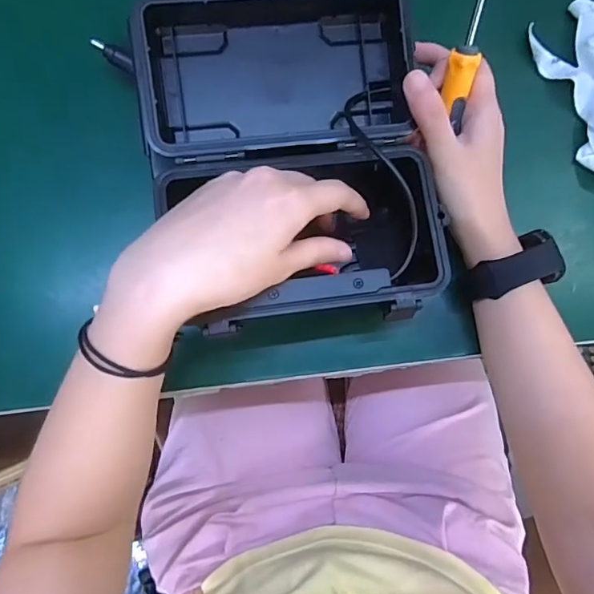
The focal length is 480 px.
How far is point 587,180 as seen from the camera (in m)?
0.40

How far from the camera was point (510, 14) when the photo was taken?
1.336ft

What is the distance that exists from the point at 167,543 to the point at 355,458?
221 millimetres

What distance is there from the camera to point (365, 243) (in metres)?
0.41

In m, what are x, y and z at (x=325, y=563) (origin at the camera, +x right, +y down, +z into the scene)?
(0.023, 0.218, 0.390)

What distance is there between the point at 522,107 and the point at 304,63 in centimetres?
20.3

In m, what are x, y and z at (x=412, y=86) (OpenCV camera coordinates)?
(0.072, -0.132, 0.302)

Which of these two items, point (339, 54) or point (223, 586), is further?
point (223, 586)

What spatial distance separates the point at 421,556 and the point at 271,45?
42.7 cm

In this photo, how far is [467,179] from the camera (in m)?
0.33

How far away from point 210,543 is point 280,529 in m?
0.07

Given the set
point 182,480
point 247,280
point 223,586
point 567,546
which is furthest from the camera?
point 182,480

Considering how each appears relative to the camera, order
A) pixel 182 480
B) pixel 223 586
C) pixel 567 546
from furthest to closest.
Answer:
pixel 182 480 → pixel 223 586 → pixel 567 546

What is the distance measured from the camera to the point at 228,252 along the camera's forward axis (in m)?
0.25

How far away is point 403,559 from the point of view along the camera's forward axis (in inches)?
16.05

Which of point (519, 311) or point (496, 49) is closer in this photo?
point (519, 311)

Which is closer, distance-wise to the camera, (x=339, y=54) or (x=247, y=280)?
(x=247, y=280)

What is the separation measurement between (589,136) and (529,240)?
11.9 cm

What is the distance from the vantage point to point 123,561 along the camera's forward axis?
0.32 meters

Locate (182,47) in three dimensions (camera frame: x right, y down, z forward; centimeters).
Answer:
(-7.7, -16.7, 33.1)

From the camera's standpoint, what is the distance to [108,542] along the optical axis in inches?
12.42

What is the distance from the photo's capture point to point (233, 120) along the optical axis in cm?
33.9
